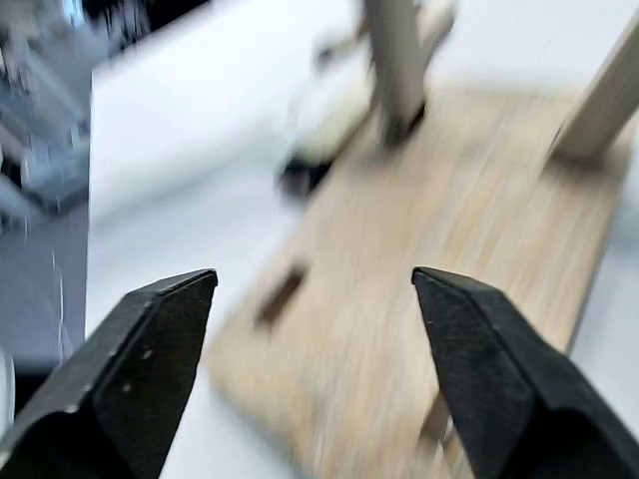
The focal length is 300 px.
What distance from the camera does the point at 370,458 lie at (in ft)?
0.387

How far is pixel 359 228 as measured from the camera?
0.180 meters

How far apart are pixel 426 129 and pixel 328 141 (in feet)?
0.222

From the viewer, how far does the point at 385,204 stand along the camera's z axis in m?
0.183

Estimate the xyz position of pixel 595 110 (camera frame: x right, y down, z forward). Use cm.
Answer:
(13.3, -7.0, 14.3)

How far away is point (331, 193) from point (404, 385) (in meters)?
0.126

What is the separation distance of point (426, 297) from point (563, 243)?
93 millimetres

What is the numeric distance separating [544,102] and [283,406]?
8.79 inches

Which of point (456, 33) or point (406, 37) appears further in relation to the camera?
point (456, 33)

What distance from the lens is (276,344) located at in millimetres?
155

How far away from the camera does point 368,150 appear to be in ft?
0.696

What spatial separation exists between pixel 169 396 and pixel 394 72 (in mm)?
191

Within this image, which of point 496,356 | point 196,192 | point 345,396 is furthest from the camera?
point 196,192

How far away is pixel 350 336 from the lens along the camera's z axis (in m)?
0.146

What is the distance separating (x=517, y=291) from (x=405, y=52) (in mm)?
144

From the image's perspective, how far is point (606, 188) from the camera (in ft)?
0.469

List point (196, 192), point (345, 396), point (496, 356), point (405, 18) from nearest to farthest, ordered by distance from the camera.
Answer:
1. point (496, 356)
2. point (345, 396)
3. point (405, 18)
4. point (196, 192)

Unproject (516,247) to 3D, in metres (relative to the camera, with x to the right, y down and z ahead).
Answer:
(0.094, -0.005, 0.144)

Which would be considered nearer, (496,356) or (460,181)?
(496,356)

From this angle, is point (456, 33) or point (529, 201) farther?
point (456, 33)

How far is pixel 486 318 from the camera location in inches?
2.43

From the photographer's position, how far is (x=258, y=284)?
0.181 meters

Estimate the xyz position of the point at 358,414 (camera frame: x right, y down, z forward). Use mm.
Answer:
(18, 66, 127)
